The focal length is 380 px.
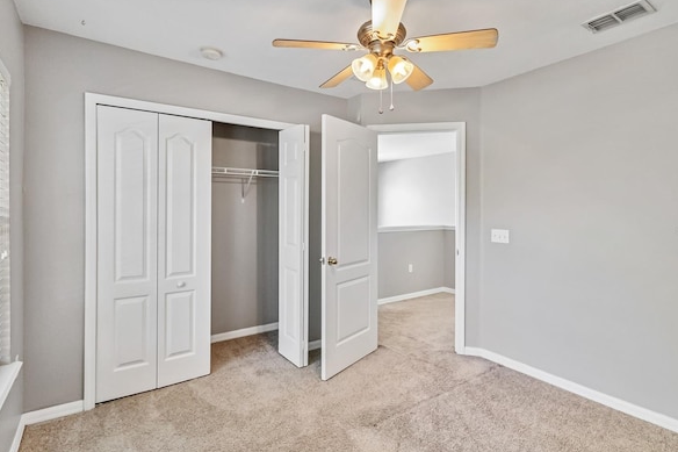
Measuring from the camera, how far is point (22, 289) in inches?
88.4

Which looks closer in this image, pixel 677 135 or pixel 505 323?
pixel 677 135

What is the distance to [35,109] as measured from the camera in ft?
7.56

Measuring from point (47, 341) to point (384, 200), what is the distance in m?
7.49

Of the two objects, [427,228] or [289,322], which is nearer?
[289,322]

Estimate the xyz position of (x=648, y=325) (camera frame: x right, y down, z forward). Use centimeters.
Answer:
(197, 64, 235)

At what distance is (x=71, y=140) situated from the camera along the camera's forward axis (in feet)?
7.93

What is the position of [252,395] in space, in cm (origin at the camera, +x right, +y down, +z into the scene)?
(-61, 119, 264)

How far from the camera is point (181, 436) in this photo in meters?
2.17

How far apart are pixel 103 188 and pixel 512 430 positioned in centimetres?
298

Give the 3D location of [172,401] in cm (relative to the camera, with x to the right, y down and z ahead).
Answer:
(-113, 119, 256)

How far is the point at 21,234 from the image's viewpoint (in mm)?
2224

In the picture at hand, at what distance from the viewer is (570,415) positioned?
2375 mm

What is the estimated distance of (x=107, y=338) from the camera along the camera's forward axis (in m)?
2.54

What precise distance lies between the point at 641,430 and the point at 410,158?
6.74 metres

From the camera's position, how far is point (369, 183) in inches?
131

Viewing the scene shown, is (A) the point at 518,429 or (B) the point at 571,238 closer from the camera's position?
(A) the point at 518,429

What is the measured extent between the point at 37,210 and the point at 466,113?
3.26 m

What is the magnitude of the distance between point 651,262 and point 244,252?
332cm

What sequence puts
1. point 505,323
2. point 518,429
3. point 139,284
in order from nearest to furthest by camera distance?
point 518,429, point 139,284, point 505,323

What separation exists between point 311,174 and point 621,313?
8.52 ft

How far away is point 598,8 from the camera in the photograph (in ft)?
6.75

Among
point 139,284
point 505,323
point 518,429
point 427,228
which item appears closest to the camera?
point 518,429
